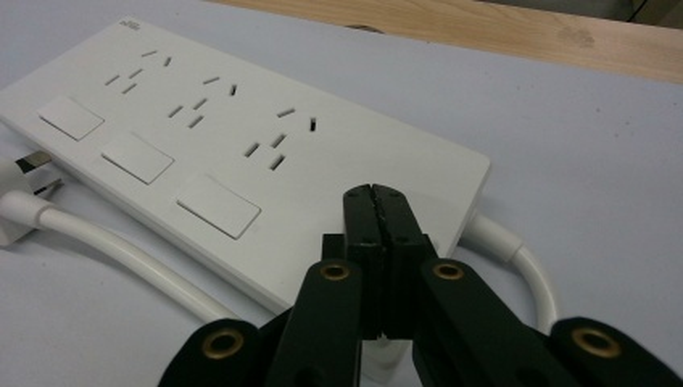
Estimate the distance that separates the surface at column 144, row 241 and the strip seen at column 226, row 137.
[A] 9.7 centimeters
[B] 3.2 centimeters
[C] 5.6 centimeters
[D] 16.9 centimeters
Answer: [C] 5.6 centimeters
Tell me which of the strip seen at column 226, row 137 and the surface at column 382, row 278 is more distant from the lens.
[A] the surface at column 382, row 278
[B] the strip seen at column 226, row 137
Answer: [B] the strip seen at column 226, row 137
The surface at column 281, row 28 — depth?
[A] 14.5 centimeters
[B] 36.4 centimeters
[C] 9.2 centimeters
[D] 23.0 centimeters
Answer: [D] 23.0 centimeters
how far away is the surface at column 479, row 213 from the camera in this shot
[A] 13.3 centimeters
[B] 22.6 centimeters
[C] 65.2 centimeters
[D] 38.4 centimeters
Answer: [A] 13.3 centimeters
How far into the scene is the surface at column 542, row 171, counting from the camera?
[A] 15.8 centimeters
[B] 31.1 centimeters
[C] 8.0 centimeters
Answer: [A] 15.8 centimeters
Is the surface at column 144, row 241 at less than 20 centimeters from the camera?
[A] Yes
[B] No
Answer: [A] Yes
